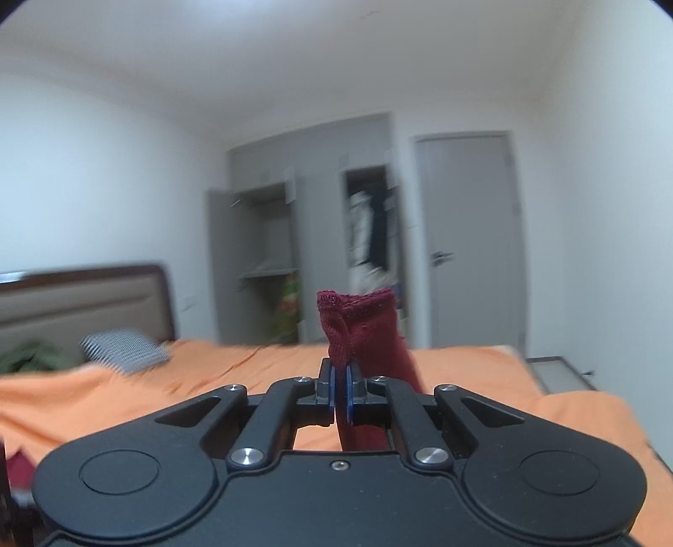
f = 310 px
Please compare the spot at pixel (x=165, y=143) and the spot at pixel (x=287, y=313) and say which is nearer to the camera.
The spot at pixel (x=165, y=143)

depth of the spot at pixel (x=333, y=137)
2.66 m

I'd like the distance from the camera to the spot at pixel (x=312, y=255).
2.82 m

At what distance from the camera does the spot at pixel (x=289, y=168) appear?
2.82 m

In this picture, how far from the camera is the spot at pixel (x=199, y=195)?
2.69 m

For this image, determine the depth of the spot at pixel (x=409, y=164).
2.49 m

